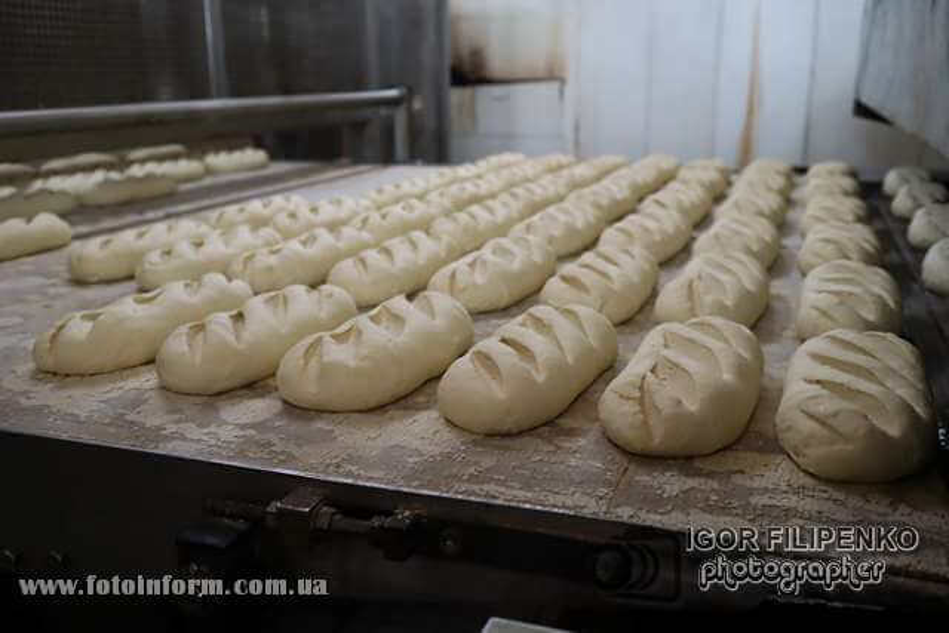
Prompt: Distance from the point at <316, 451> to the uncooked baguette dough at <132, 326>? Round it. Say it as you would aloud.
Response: twenty-eight centimetres

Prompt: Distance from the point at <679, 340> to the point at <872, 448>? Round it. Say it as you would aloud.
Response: twenty centimetres

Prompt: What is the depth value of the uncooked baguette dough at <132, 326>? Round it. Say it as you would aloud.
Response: one hundred eighteen centimetres

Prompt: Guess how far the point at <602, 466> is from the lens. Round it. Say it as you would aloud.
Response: ninety-eight centimetres

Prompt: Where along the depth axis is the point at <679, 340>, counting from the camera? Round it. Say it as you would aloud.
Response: one hundred seven centimetres

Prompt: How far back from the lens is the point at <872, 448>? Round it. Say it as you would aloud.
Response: ninety-three centimetres

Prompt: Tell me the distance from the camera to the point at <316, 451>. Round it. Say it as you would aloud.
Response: one hundred one centimetres

